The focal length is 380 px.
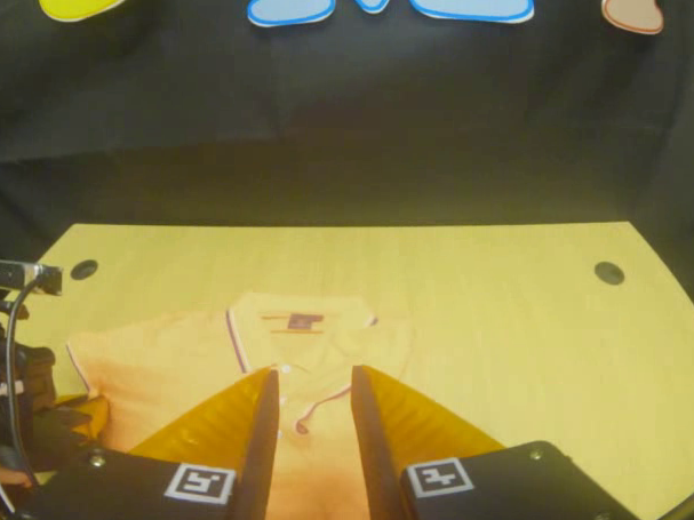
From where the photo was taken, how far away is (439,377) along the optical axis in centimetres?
36.0

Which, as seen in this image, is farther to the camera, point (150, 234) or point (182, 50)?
point (150, 234)

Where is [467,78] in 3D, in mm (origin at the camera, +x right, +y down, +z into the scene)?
(162, -257, 400)

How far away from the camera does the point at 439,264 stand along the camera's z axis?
51.9cm

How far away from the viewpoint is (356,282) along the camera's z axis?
48.9 centimetres

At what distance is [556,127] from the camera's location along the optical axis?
0.448 m

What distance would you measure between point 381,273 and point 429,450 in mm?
415

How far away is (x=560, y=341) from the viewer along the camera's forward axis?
1.271 feet

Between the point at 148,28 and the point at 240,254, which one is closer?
the point at 148,28

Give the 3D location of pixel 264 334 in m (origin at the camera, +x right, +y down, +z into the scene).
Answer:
(-0.091, 0.097, 0.400)

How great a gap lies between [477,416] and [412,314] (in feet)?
0.548

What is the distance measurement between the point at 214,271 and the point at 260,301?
10.6 centimetres

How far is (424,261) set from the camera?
52.6 cm

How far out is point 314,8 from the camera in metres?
0.338

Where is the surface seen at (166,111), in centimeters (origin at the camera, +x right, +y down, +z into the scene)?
(-25.5, -23.5, 43.3)

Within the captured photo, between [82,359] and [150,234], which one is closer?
[82,359]

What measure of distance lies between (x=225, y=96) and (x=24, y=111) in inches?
16.47

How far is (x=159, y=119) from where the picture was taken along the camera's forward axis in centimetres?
44.1

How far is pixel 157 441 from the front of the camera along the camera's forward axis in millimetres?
88

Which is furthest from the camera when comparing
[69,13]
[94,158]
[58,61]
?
[94,158]

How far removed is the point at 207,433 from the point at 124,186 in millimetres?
583

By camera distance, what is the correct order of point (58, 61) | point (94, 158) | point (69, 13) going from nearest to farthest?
1. point (69, 13)
2. point (58, 61)
3. point (94, 158)

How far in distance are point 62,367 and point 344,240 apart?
17.78 inches
